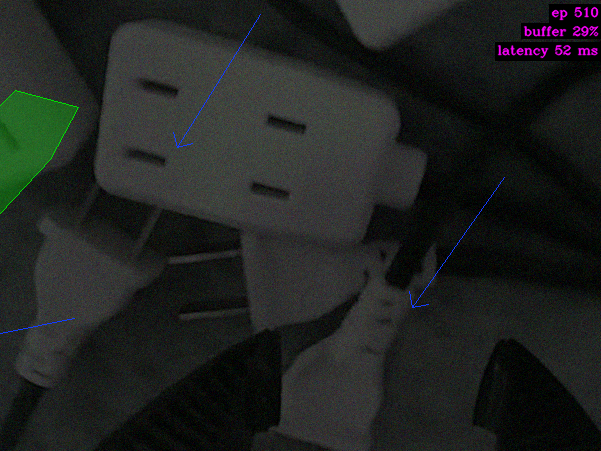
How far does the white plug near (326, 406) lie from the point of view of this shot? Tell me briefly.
Somewhere near 14.0 cm.
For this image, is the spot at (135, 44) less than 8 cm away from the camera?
no
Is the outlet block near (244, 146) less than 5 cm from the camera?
no
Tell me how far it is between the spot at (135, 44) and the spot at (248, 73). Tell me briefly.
Around 2.1 cm, point to point.
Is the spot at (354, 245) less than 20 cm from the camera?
yes
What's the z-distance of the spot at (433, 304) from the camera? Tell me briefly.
13.0 cm from the camera.
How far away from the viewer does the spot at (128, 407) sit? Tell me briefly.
I'd estimate 14.8 cm.
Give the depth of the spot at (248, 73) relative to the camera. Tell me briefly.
11.4 cm or so.
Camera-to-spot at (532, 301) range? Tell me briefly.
The depth is 12.6 cm.
